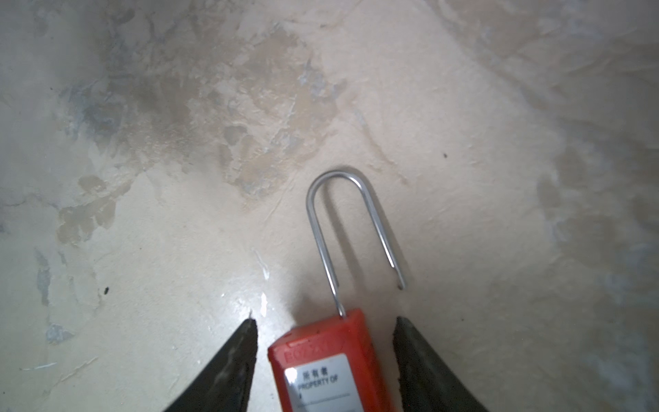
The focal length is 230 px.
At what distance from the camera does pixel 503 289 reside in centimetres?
9.0

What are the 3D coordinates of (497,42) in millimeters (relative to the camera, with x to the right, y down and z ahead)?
(75, -66, 101)

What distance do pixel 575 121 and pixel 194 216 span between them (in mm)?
183

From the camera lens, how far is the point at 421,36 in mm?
110

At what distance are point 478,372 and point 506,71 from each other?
116 millimetres

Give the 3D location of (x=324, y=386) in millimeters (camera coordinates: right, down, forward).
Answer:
(-1, 66, 89)

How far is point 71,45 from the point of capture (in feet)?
0.621

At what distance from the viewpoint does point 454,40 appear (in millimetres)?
106

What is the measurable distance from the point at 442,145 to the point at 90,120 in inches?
9.42

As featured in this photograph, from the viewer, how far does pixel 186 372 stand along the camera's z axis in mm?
125

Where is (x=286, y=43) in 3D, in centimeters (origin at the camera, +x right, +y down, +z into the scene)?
(-2.3, -8.5, 13.1)

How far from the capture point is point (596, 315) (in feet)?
0.269

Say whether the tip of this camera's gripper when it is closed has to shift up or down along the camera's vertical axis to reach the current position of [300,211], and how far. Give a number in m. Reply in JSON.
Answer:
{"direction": "up", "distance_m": 0.046}

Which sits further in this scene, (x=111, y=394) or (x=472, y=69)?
(x=111, y=394)

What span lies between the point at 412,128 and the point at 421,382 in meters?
0.092

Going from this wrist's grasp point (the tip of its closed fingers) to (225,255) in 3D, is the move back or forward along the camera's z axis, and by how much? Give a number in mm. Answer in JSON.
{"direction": "forward", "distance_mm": 32}

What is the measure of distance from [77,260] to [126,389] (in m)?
0.088

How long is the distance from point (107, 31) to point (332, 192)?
0.716 ft

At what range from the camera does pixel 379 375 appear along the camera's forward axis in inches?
3.71

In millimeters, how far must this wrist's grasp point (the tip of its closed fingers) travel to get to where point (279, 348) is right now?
19

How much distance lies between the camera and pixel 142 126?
0.155m

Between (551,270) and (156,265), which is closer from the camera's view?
(551,270)

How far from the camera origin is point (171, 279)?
0.442ft

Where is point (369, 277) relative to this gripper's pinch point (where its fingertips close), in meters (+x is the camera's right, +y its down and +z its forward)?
(0.021, -0.019, 0.010)

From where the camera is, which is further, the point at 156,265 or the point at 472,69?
the point at 156,265

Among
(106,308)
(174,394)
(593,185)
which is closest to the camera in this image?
(593,185)

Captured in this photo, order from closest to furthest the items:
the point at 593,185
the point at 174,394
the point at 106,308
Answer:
the point at 593,185
the point at 174,394
the point at 106,308
